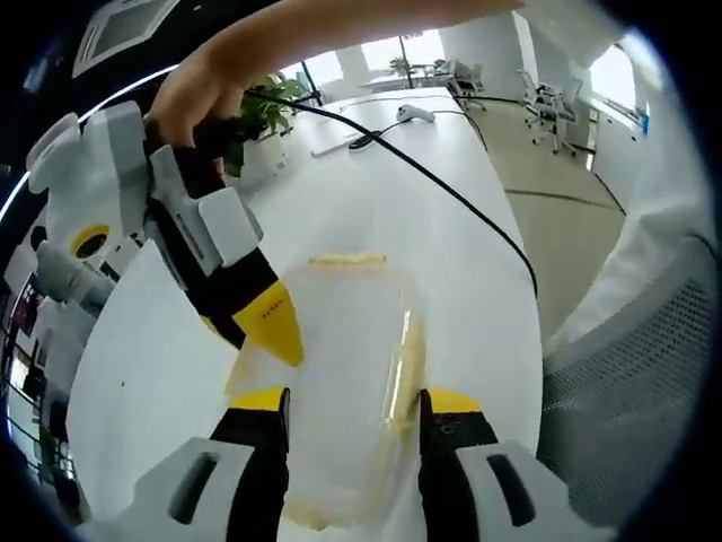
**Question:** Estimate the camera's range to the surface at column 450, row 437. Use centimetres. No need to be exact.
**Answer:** 7 cm

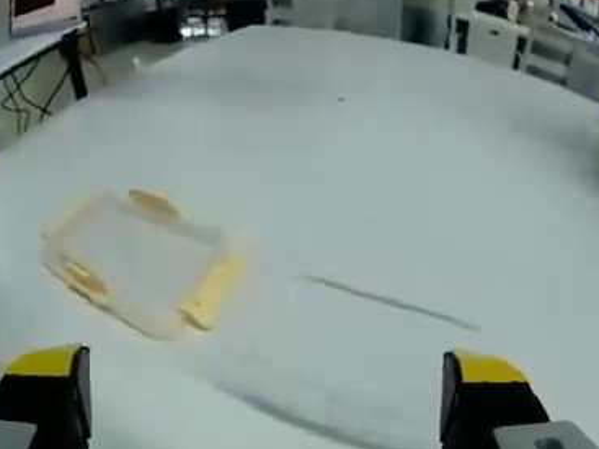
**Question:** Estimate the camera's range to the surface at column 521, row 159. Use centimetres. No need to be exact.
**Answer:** 43 cm

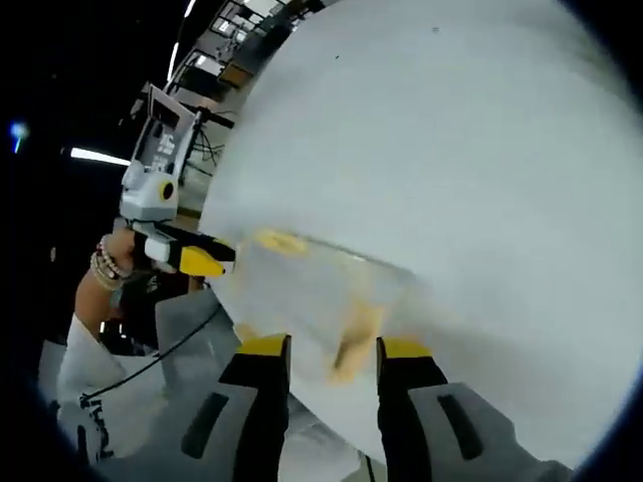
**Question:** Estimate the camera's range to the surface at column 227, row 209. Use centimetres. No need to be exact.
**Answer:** 49 cm

